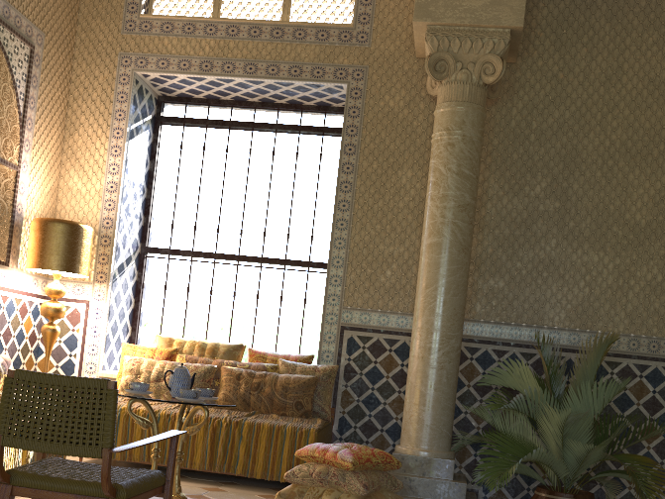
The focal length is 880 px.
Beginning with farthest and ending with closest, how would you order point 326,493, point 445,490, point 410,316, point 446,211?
point 410,316 > point 446,211 > point 445,490 > point 326,493

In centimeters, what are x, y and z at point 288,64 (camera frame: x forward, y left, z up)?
(1143, 55, 232)

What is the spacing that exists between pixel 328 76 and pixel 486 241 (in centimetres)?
287

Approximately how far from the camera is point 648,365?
33.8 ft

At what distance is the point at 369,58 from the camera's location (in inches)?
446

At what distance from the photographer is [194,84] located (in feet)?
39.3

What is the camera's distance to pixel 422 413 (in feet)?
31.7

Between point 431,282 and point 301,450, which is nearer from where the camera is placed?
point 301,450

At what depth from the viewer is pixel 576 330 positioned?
1047cm

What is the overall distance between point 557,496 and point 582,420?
0.89m

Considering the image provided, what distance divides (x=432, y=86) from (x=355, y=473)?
194 inches

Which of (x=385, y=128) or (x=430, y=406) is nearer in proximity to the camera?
(x=430, y=406)

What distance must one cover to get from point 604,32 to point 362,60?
2.93m

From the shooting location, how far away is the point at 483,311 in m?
10.7

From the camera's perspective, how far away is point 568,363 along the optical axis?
10432 mm

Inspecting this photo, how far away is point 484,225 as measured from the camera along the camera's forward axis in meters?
10.8

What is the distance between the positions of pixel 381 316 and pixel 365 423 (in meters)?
1.33

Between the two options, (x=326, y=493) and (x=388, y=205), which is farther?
(x=388, y=205)

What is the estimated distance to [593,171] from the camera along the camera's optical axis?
10.7 m

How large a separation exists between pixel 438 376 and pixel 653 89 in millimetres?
4364

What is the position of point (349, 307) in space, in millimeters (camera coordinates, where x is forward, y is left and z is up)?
(10865, -209, -720)

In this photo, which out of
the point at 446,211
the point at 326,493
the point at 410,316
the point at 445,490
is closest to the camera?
the point at 326,493

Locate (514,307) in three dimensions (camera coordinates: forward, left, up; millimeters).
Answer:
(10611, -2200, -702)
